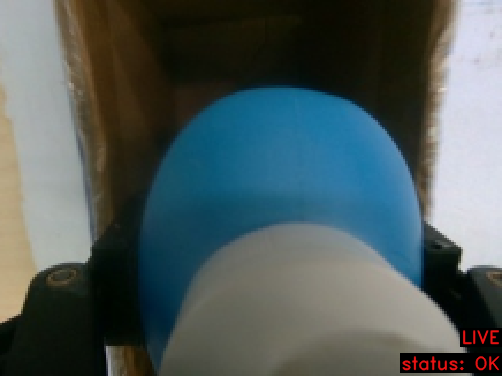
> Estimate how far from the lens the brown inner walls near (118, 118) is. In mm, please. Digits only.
114
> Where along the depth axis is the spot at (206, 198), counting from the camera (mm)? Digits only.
79
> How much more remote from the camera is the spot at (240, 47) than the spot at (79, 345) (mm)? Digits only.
181
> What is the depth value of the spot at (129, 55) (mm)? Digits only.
131
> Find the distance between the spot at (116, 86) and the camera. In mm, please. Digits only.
113
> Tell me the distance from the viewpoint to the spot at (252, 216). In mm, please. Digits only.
77
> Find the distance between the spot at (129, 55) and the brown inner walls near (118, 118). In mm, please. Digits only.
33
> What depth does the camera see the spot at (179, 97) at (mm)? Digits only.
246
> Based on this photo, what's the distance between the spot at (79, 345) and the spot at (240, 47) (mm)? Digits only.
223
